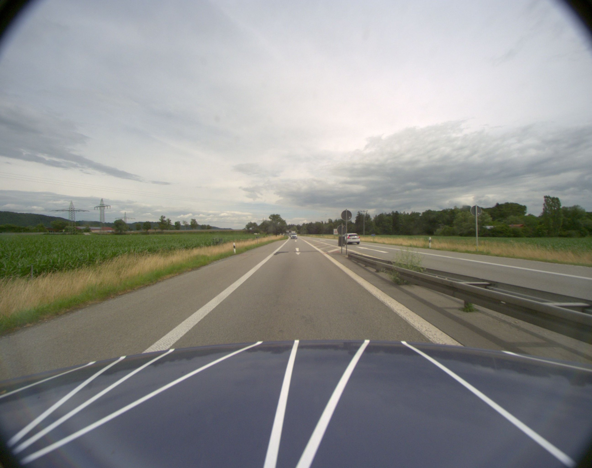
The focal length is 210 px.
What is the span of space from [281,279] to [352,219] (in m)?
8.46

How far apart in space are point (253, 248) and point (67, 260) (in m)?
14.5

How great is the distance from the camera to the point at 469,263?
1046 cm

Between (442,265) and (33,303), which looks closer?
(33,303)

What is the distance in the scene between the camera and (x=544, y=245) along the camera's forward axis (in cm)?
3452

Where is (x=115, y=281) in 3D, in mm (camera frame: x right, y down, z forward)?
(-8538, 2121, 9762)

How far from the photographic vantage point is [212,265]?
39.5 feet

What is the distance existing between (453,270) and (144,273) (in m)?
15.1

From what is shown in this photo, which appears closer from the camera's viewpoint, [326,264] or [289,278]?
[289,278]

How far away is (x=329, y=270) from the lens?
9.19 meters

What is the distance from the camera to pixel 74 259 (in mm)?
14763

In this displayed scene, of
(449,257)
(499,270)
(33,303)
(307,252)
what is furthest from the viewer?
(307,252)

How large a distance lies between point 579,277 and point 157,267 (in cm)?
1906

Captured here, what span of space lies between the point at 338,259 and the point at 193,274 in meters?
7.96

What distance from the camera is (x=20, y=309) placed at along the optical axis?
6327 mm

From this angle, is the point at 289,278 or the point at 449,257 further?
the point at 449,257

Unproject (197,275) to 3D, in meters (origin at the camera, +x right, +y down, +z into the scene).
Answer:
(-4.34, 1.69, 9.08)

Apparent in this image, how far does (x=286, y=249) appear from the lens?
71.1ft

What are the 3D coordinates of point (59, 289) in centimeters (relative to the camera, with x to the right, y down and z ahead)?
(-912, 204, 799)

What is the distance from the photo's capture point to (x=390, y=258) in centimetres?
1268

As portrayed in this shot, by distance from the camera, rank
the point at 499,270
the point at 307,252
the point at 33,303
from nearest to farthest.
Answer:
the point at 33,303 → the point at 499,270 → the point at 307,252

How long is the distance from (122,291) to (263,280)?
4.16 meters

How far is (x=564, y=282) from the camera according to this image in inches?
258
